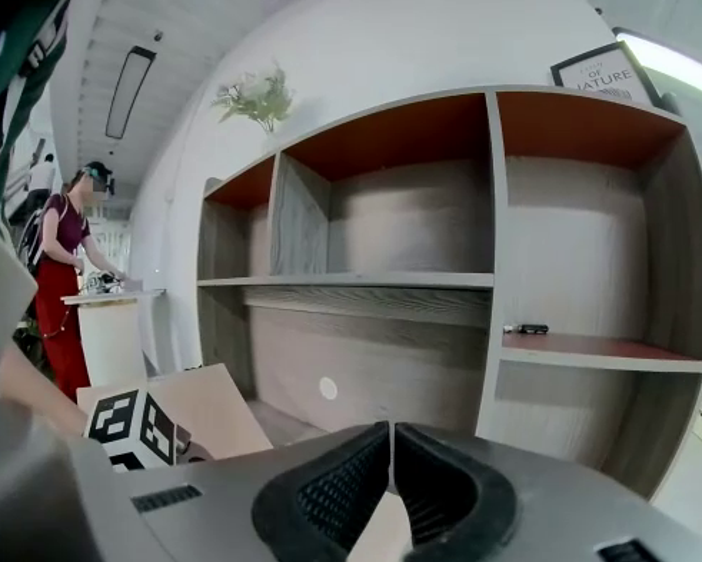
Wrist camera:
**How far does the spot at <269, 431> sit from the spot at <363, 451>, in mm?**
Roughly 491 mm

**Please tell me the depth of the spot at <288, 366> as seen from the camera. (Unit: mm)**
Roughly 499 mm

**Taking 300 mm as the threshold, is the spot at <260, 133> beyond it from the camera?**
Yes

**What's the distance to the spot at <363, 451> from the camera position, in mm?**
Roughly 71 mm

